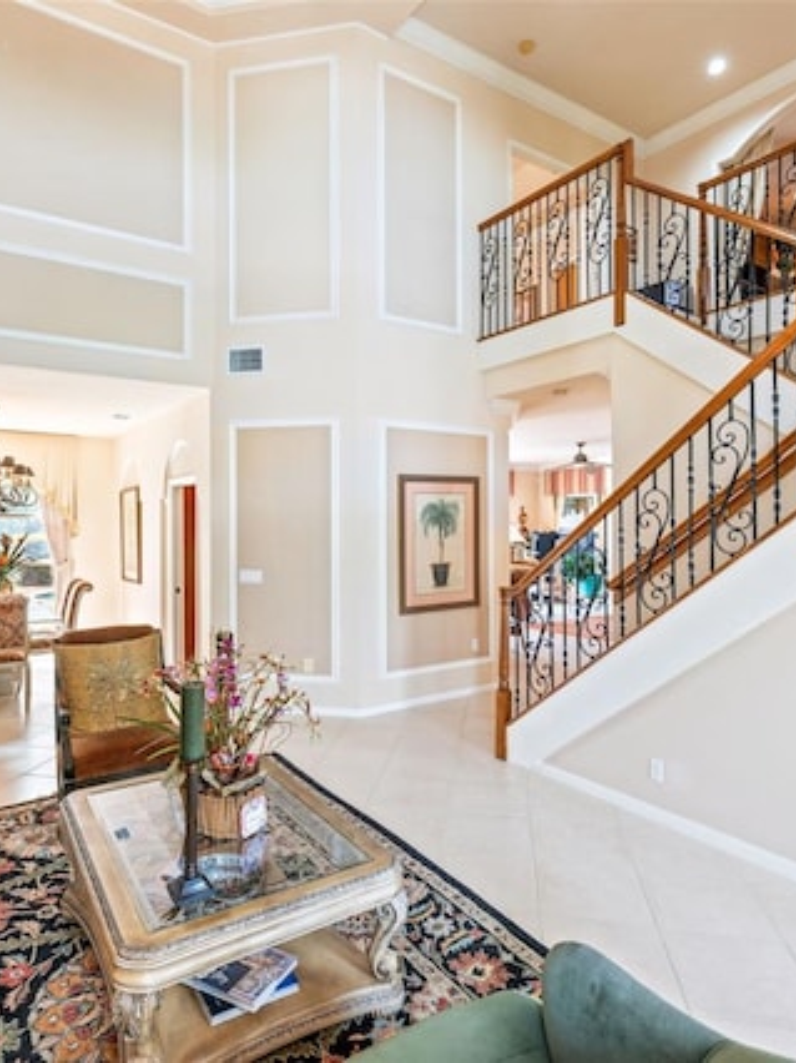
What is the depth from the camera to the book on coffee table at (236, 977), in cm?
182.4
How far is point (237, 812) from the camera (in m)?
2.037
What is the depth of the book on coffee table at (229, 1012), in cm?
180.8
